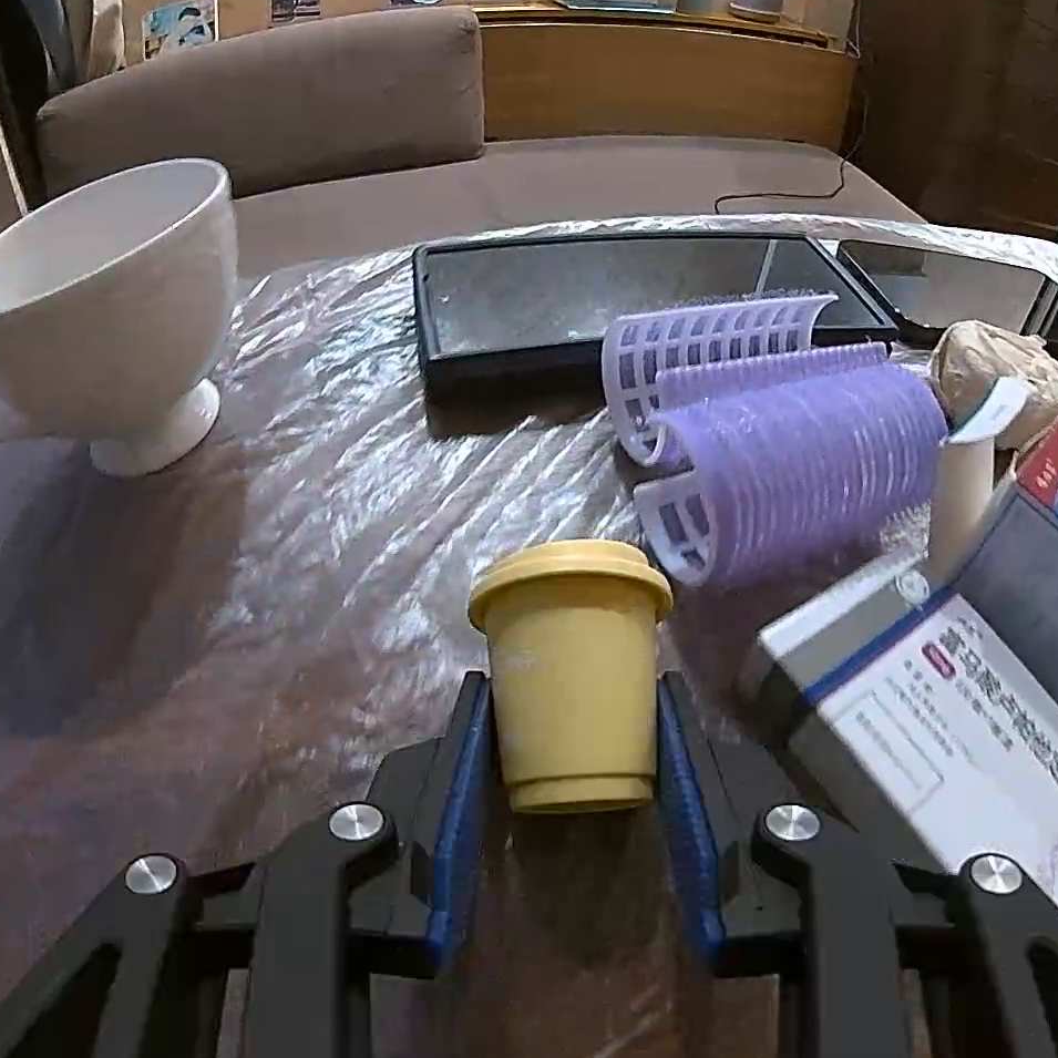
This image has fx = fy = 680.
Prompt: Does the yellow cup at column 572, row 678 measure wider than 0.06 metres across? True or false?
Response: false

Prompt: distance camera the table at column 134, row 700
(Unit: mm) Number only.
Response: 124

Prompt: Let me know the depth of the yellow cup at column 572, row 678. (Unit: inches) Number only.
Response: 4.0

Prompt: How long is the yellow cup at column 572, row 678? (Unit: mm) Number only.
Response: 42

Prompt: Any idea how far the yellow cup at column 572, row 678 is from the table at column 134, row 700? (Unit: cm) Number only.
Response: 9.9

